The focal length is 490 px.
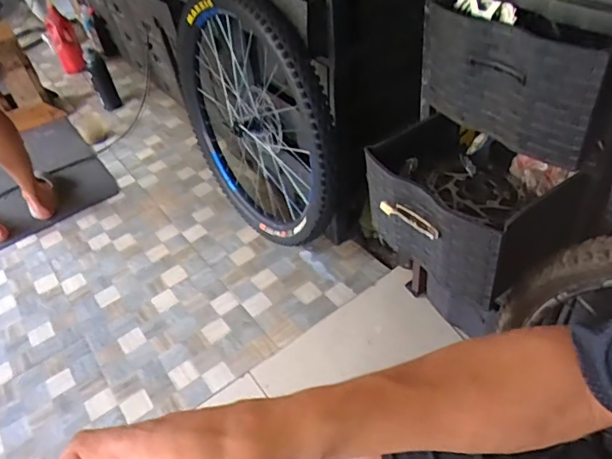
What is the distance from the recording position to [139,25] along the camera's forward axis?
2278 millimetres

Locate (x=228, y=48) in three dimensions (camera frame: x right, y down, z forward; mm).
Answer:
(-215, -502, 1370)

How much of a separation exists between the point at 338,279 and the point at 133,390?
0.62 metres

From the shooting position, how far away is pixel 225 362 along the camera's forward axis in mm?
1273

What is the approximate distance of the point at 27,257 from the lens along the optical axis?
5.441 feet

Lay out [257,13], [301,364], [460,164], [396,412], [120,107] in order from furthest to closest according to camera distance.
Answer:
[120,107]
[301,364]
[257,13]
[460,164]
[396,412]

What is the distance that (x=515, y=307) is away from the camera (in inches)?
31.29

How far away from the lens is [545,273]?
731 mm

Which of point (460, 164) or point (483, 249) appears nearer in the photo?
point (483, 249)

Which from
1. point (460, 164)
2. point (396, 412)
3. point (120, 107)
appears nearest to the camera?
point (396, 412)

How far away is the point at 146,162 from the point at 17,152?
51.2 cm

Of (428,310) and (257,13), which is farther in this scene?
(428,310)

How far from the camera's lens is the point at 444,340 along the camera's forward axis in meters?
1.27

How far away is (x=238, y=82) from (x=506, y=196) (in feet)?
2.86

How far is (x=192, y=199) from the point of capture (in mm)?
1774

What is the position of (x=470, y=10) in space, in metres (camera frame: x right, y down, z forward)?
(0.266, -0.353, 0.798)

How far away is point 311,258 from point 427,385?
3.917 ft

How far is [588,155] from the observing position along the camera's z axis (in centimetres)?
70.3

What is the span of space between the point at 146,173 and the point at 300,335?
1035 mm

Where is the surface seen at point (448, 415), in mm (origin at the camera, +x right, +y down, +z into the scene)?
(92, 121, 321)

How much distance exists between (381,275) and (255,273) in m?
0.38

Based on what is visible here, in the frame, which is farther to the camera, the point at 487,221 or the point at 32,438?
the point at 32,438

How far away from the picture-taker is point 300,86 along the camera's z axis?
109.4 centimetres
